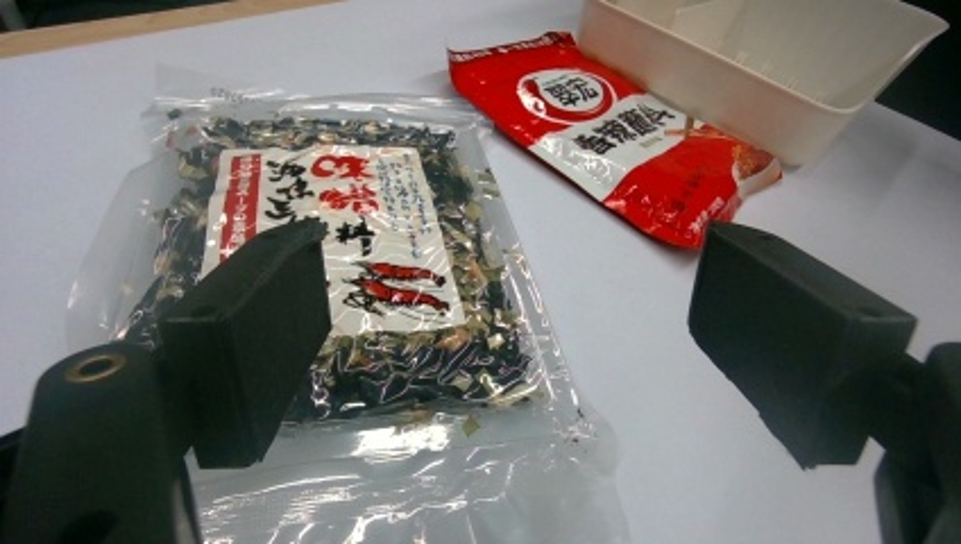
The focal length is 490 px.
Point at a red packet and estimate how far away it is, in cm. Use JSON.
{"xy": [669, 173], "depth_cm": 29.6}
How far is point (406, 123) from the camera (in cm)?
29.3
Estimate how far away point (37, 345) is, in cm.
17.5
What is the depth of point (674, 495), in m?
0.182
